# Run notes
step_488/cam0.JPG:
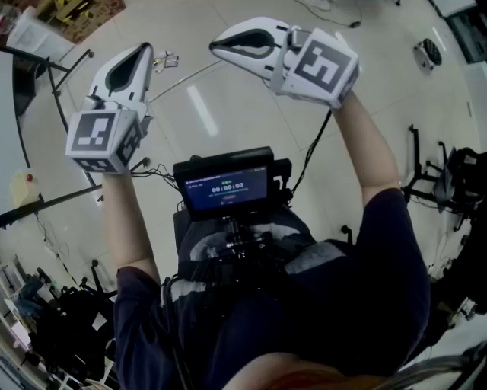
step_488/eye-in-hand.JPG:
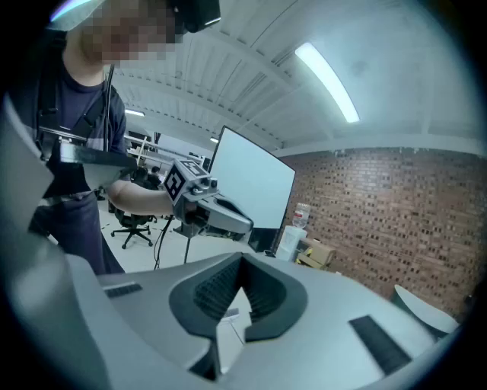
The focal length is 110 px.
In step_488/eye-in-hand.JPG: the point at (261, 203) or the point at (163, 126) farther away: The point at (163, 126).
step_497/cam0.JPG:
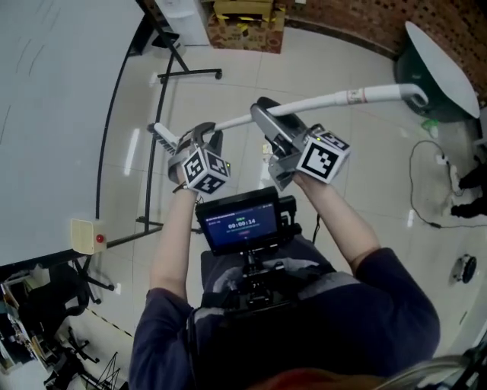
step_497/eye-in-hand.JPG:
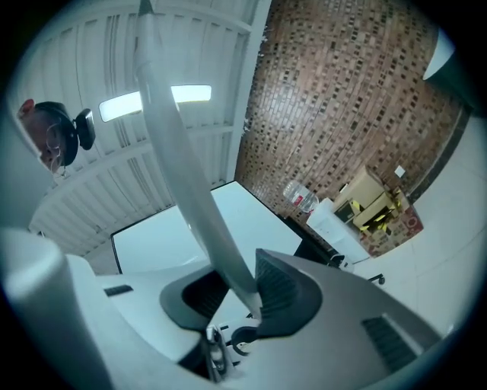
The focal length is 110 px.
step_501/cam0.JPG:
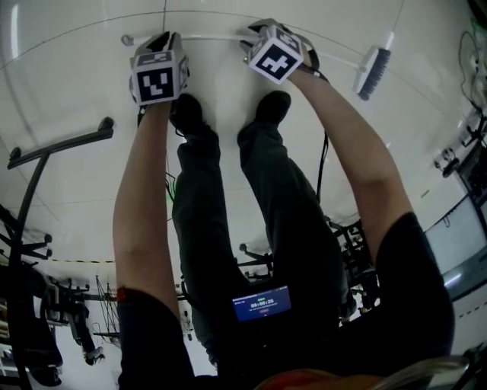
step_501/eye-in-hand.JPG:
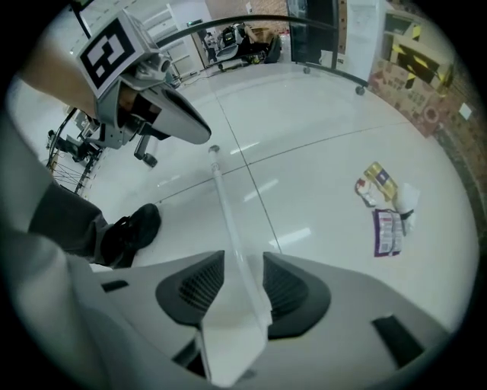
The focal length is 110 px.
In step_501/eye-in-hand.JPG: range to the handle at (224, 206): 0.8 feet.
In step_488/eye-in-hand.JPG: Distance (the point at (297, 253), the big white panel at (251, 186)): 4.9 feet.
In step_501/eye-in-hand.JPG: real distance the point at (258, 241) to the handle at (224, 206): 0.3 feet.
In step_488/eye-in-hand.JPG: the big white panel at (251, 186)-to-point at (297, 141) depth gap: 4.9 feet.
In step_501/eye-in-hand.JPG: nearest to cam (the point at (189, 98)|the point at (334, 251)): The point at (334, 251).
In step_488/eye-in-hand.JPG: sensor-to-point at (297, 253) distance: 5.7 feet.
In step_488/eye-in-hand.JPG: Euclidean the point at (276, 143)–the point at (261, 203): 8.1 feet.
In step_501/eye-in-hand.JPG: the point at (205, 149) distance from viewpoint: 1.2 feet.
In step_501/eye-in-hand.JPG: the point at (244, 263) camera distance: 0.6 feet.
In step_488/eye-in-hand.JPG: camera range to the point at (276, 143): 10.2 feet.
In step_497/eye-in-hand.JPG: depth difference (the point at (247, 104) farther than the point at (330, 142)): 1.7 feet.
